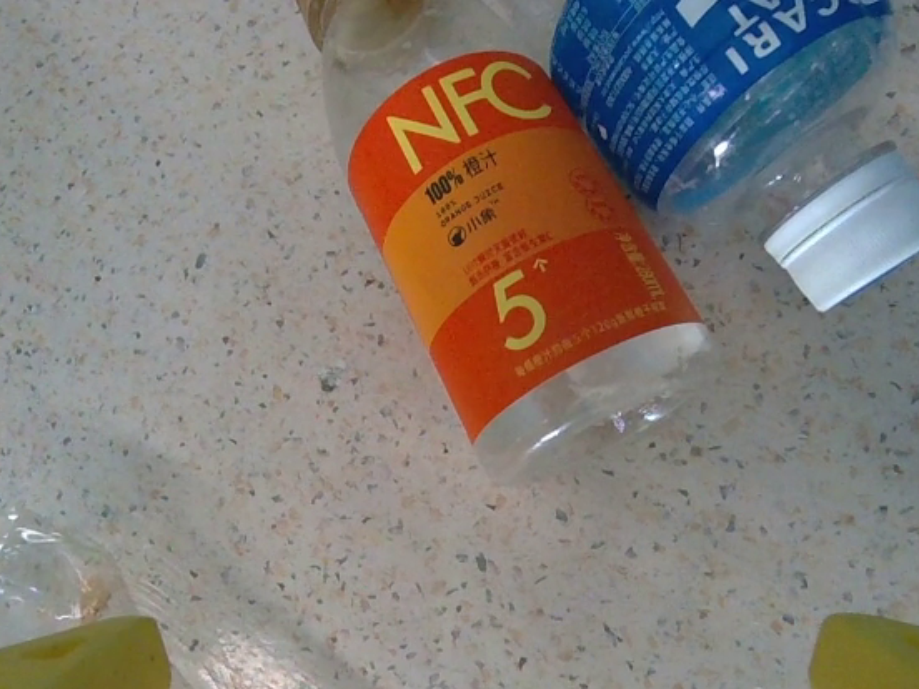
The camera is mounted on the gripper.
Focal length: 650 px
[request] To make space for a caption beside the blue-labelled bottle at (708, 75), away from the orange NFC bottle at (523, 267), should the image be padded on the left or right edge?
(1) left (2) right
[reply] (2) right
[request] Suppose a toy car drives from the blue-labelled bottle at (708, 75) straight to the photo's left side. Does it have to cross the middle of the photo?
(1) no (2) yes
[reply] (2) yes
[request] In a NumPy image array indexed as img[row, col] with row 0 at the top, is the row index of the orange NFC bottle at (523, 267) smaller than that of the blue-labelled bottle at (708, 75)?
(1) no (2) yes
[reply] (1) no
